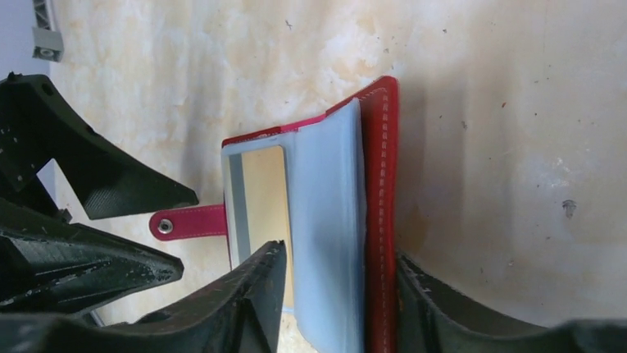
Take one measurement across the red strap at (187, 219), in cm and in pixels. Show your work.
Actual size ≈ 1.9 cm
Edges: (186, 209), (189, 237)
Size in the image = sqrt((189 - 186)^2 + (237 - 209)^2) = 28 px
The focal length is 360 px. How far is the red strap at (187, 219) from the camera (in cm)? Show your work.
Distance from the camera = focal length * actual size / size in the image = 360 * 1.9 / 28 = 24.4 cm
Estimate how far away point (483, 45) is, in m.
0.12
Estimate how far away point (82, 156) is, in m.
0.23
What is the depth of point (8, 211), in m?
0.16
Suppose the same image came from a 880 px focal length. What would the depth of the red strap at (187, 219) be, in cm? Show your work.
Distance from the camera = focal length * actual size / size in the image = 880 * 1.9 / 28 = 59.7 cm
